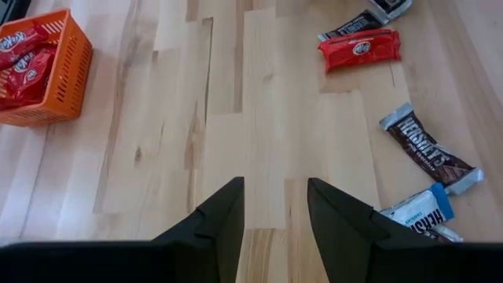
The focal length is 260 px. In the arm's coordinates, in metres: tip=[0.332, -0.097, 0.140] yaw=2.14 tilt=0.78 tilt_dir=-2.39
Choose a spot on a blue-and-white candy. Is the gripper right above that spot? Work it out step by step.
Blue-and-white candy: at (421, 216)
Going straight down, the gripper lands at: (292, 224)
Offset right in the picture ≈ 0.106 m
Offset up in the picture ≈ 0.002 m
Picture right, in the arm's axes = (cos(yaw), sin(yaw)) = (cos(2.14), sin(2.14)) = (-0.539, 0.842)
Picture up, in the arm's axes = (-sin(yaw), cos(yaw)) = (-0.842, -0.539)
Move = offset right * picture right + offset up * picture up = 0.106 * (-0.539, 0.842) + 0.002 * (-0.842, -0.539) = (-0.059, 0.088) m
Goal = tip + move = (0.332, -0.097) + (-0.059, 0.088) = (0.273, -0.009) m
Length of the move = sqrt((-0.059)^2 + 0.088^2) = 0.106 m
Lined up (within 0.02 m)? 0.106 >= 0.02, so no
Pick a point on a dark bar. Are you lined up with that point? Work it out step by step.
Dark bar: at (428, 149)
Going straight down, the gripper lands at: (292, 224)
Offset right in the picture ≈ 0.126 m
Offset up in the picture ≈ 0.060 m
Picture right, in the arm's axes = (cos(yaw), sin(yaw)) = (cos(2.14), sin(2.14)) = (-0.539, 0.842)
Picture up, in the arm's axes = (-sin(yaw), cos(yaw)) = (-0.842, -0.539)
Move = offset right * picture right + offset up * picture up = 0.126 * (-0.539, 0.842) + 0.060 * (-0.842, -0.539) = (-0.118, 0.074) m
Goal = tip + move = (0.332, -0.097) + (-0.118, 0.074) = (0.214, -0.023) m
Length of the move = sqrt((-0.118)^2 + 0.074^2) = 0.139 m
Lined up (within 0.02 m)? 0.139 >= 0.02, so no
